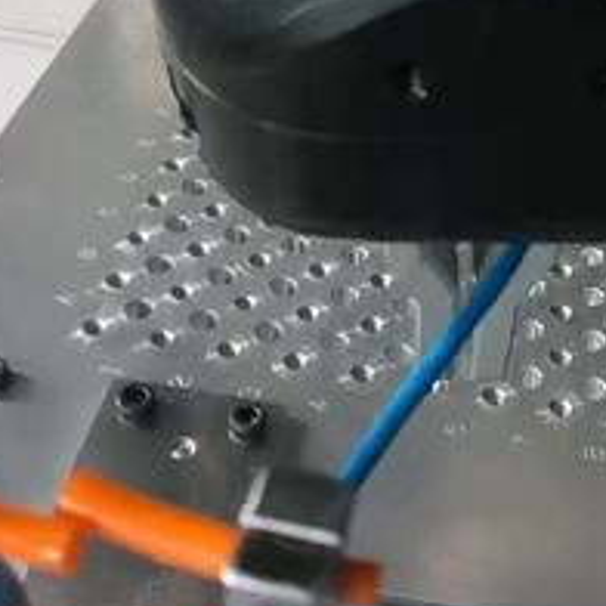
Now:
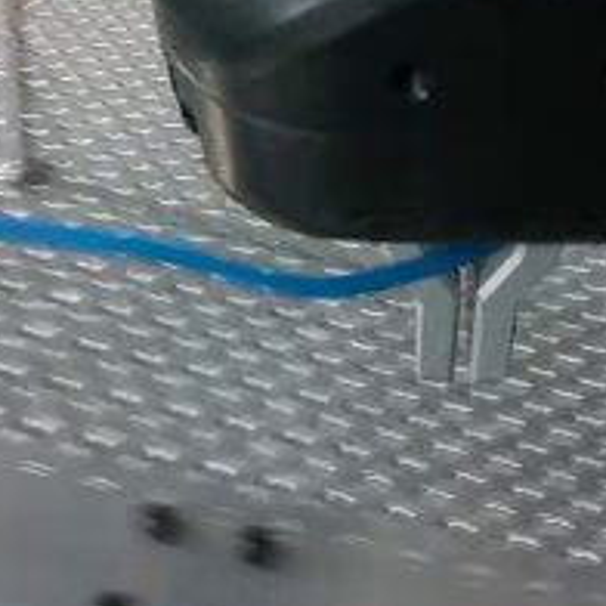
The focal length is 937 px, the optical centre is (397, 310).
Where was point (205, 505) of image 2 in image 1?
out of view
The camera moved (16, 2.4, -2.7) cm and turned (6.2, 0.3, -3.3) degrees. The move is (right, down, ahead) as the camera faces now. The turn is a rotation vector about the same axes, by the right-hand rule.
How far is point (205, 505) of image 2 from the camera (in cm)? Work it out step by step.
In image 1: out of view, so can't triangulate
Depth ≈ 29.1 cm
